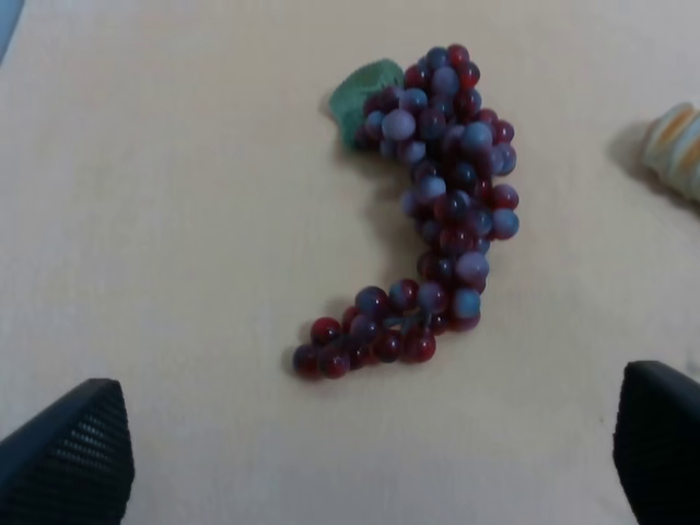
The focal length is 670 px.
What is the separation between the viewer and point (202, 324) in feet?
1.300

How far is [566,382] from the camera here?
37.7 centimetres

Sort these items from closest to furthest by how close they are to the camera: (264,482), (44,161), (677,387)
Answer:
(677,387) → (264,482) → (44,161)

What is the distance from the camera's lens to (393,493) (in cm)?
34.5

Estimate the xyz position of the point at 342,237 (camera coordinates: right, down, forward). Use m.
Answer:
(-0.007, -0.017, 0.429)

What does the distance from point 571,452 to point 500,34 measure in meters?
0.330

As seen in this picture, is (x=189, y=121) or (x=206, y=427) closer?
(x=206, y=427)

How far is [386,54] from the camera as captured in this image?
0.519m

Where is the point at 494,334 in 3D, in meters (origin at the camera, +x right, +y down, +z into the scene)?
(0.083, 0.041, 0.392)

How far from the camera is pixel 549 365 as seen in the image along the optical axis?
382mm

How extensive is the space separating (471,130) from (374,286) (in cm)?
10.9

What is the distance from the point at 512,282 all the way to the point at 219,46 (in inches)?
11.57

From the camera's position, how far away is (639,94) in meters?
0.494

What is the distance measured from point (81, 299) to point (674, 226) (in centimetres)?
37.3

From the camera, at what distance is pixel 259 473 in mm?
351

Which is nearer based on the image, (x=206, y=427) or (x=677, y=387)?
(x=677, y=387)

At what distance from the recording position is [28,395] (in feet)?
1.225

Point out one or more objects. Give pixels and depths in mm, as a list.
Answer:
- grapes (438, 209): 380 mm
